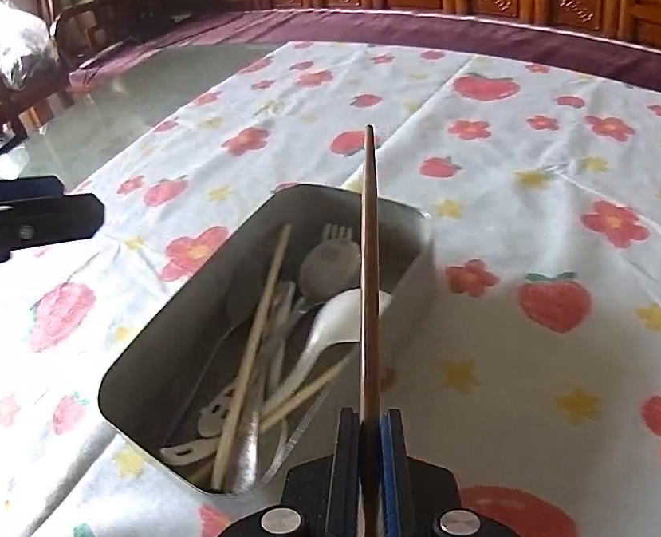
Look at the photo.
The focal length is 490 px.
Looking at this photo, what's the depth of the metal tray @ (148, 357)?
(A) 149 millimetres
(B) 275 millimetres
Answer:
(B)
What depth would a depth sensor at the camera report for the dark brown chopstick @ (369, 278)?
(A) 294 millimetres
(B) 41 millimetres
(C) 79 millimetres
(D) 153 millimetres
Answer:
(D)
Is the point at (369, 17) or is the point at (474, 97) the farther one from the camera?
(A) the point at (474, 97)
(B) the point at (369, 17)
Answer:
(B)
